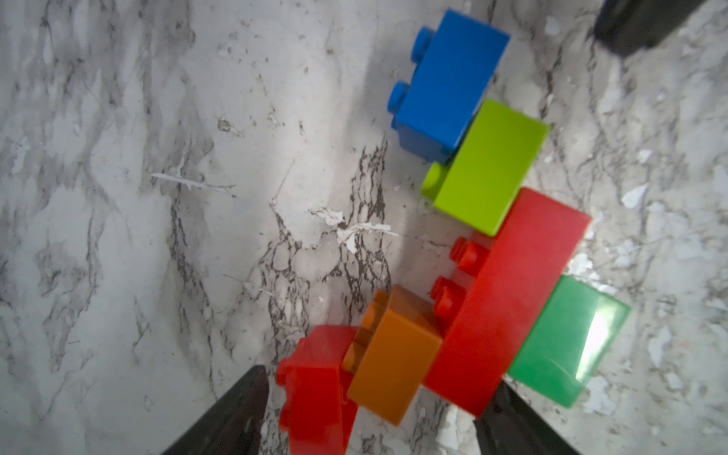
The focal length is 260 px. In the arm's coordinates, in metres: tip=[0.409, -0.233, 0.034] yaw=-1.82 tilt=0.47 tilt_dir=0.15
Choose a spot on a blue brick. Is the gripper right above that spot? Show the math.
Blue brick: at (428, 111)
Where the gripper would land: (367, 376)
Offset right in the image ~ 0.021 m
Offset up in the image ~ 0.084 m
Image right, in the arm's axes = (cos(yaw), sin(yaw)) = (cos(-1.82), sin(-1.82)) = (-0.247, -0.969)
Image up, in the arm's axes = (-sin(yaw), cos(yaw)) = (0.969, -0.247)
Move = offset right * image right + offset up * image up = 0.021 * (-0.247, -0.969) + 0.084 * (0.969, -0.247) = (0.076, -0.041) m
Goal = tip + move = (0.409, -0.233) + (0.076, -0.041) = (0.485, -0.274) m
Distance to move = sqrt(0.076**2 + (-0.041)**2) = 0.086 m
Lined up (within 0.02 m)? 0.086 >= 0.02, so no
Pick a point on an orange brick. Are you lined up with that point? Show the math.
Orange brick: at (398, 340)
Where the gripper would land: (367, 376)
Offset right in the image ~ 0.013 m
Offset up in the image ~ 0.020 m
Image right, in the arm's axes = (cos(yaw), sin(yaw)) = (cos(-1.82), sin(-1.82)) = (-0.247, -0.969)
Image up, in the arm's axes = (-sin(yaw), cos(yaw)) = (0.969, -0.247)
Move = offset right * image right + offset up * image up = 0.013 * (-0.247, -0.969) + 0.020 * (0.969, -0.247) = (0.016, -0.018) m
Goal = tip + move = (0.409, -0.233) + (0.016, -0.018) = (0.425, -0.251) m
Distance to move = sqrt(0.016**2 + (-0.018)**2) = 0.024 m
Lined up (within 0.02 m)? 0.024 >= 0.02, so no
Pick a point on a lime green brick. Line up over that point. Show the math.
Lime green brick: at (474, 188)
Where the gripper would land: (367, 376)
Offset right in the image ~ 0.034 m
Offset up in the image ~ 0.062 m
Image right, in the arm's axes = (cos(yaw), sin(yaw)) = (cos(-1.82), sin(-1.82)) = (-0.247, -0.969)
Image up, in the arm's axes = (-sin(yaw), cos(yaw)) = (0.969, -0.247)
Move = offset right * image right + offset up * image up = 0.034 * (-0.247, -0.969) + 0.062 * (0.969, -0.247) = (0.052, -0.048) m
Goal = tip + move = (0.409, -0.233) + (0.052, -0.048) = (0.461, -0.281) m
Distance to move = sqrt(0.052**2 + (-0.048)**2) = 0.071 m
Lined up before moving (within 0.02 m)? 0.071 >= 0.02, so no
